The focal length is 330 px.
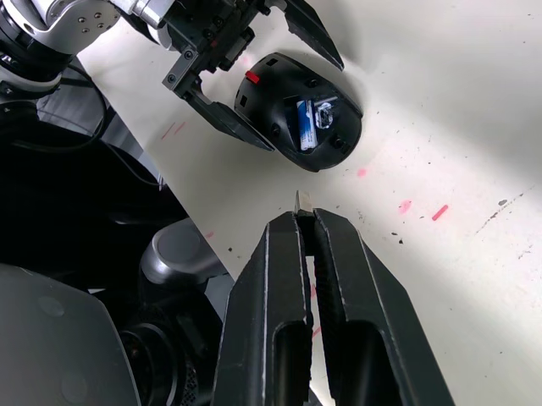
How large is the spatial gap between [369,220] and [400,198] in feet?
0.077

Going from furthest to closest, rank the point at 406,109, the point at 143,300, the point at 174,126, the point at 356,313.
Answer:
the point at 143,300 → the point at 174,126 → the point at 406,109 → the point at 356,313

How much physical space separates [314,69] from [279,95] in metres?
0.047

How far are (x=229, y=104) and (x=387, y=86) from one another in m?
0.131

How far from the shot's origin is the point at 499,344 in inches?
6.62

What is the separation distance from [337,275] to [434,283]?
0.483 ft

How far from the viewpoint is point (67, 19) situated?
24.2cm

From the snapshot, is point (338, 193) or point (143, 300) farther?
point (143, 300)

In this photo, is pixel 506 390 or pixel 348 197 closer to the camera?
pixel 506 390

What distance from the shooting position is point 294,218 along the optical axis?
0.289ft

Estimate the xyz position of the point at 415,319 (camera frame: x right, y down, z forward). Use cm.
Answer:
(2.8, 2.3, 6.3)

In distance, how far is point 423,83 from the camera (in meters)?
0.210

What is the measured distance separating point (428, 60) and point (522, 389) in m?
0.190

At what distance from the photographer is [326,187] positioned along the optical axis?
231mm

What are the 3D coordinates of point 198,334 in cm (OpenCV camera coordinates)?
(-7.7, 14.7, 36.1)

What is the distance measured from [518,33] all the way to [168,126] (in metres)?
0.278

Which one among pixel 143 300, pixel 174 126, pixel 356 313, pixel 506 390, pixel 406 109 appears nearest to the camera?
pixel 356 313

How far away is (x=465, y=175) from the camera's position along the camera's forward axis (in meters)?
0.189

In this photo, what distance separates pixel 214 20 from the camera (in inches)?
8.26

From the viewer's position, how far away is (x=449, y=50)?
20.5 centimetres

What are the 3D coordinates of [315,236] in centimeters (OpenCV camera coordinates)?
(1.2, 1.0, 8.8)

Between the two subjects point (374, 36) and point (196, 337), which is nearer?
point (374, 36)

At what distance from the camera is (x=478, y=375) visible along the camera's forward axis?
17.0 cm
